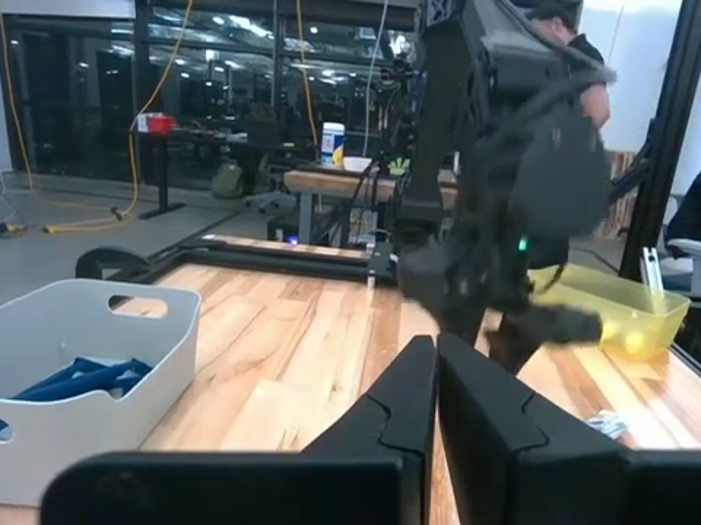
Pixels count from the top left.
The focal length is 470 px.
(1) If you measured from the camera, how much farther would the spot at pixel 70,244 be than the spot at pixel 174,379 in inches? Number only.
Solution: 115.2
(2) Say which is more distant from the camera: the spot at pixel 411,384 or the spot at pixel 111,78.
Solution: spot at pixel 111,78
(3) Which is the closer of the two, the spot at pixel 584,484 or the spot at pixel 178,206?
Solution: spot at pixel 584,484
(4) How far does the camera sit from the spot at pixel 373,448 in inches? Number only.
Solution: 2.3
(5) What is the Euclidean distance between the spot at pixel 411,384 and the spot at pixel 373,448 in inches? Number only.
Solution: 0.8
